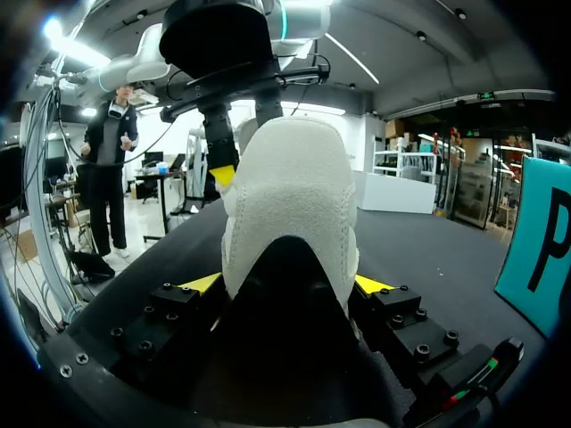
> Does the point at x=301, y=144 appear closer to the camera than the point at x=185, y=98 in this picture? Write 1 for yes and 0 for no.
1
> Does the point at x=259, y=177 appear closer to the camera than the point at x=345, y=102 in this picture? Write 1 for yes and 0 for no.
1
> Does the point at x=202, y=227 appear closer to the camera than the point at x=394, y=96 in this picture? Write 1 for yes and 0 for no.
1
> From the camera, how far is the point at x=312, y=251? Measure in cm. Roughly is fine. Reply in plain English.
The picture puts the point at x=312, y=251 at a depth of 7 cm.
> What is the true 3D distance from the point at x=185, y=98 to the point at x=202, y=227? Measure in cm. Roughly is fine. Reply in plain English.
The direct distance between the point at x=185, y=98 and the point at x=202, y=227 works out to 20 cm.
